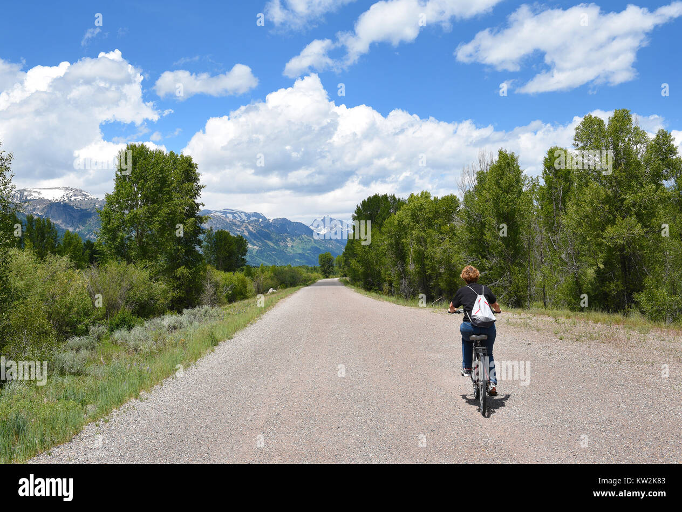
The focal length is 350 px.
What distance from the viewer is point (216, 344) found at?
1202 cm

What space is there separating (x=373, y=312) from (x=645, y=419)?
1542cm

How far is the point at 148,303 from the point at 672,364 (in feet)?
92.5

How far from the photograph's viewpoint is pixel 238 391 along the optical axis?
6.65m

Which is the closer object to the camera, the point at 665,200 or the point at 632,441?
the point at 632,441

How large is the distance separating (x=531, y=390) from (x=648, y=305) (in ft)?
53.0

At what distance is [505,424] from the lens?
464 cm

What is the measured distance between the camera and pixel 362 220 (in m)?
62.3

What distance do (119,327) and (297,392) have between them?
18.4 meters

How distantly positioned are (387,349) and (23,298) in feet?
44.4

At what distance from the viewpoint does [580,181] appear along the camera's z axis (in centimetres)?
2057

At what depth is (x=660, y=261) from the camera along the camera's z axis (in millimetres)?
18089

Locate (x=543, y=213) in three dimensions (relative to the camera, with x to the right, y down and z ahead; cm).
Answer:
(1767, -374, 3057)

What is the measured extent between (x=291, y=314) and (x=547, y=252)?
73.6 ft

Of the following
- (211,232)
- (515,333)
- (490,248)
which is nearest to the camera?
(515,333)

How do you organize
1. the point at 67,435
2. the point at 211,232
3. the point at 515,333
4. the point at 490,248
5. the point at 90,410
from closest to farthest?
the point at 67,435, the point at 90,410, the point at 515,333, the point at 490,248, the point at 211,232

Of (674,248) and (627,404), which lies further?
(674,248)

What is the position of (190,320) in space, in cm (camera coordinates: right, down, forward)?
(-870, 374, 2031)

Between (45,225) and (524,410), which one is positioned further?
(45,225)

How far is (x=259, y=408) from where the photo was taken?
563 cm

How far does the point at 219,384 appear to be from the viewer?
7257 millimetres

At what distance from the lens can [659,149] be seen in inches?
764

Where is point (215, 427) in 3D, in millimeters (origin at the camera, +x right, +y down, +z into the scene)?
(-1748, 2388, 4884)
